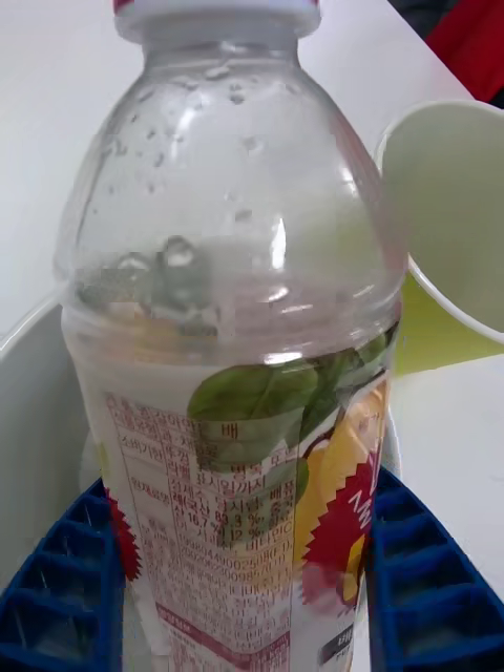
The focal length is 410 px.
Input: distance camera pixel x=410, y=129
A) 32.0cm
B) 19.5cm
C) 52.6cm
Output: A
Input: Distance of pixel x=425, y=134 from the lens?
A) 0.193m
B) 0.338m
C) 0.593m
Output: B
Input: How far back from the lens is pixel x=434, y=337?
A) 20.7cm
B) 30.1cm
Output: B
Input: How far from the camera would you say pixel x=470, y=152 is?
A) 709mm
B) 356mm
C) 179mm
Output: B
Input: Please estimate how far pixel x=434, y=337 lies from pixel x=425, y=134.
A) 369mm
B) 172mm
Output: B
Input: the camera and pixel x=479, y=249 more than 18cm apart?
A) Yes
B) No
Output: A
